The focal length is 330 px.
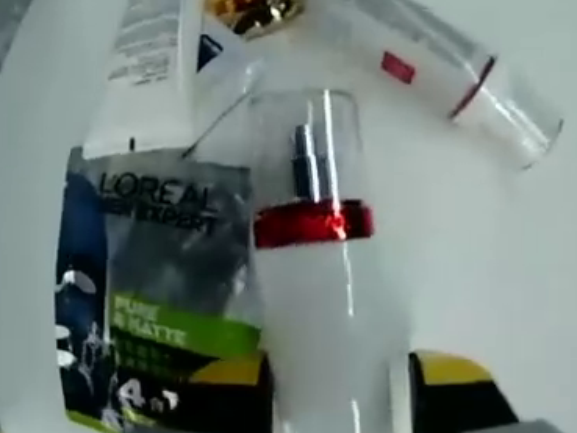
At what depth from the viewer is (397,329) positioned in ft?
0.400

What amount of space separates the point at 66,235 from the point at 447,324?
187 millimetres

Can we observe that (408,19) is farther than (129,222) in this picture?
No

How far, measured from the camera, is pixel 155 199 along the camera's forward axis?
0.137m

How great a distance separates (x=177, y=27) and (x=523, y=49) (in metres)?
0.171

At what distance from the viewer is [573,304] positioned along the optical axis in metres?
0.110

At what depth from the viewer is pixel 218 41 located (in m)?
0.140

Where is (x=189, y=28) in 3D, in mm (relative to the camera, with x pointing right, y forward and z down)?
(-47, 126, -82)

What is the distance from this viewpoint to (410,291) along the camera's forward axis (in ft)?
0.402

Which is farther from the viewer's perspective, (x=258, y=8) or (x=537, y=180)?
(x=258, y=8)

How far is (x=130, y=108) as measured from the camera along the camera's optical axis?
12.5 cm

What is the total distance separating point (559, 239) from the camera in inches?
4.47

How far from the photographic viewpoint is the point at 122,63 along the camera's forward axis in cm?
12.4

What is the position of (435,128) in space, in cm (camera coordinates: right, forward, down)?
(6.1, 12.6, -3.7)

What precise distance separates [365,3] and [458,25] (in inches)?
2.37

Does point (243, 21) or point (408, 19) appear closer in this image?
point (408, 19)

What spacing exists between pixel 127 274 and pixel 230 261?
5.1cm

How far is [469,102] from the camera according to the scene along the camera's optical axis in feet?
0.347

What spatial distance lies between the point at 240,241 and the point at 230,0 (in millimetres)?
120

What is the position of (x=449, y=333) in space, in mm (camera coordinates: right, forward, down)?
(65, 119, 50)
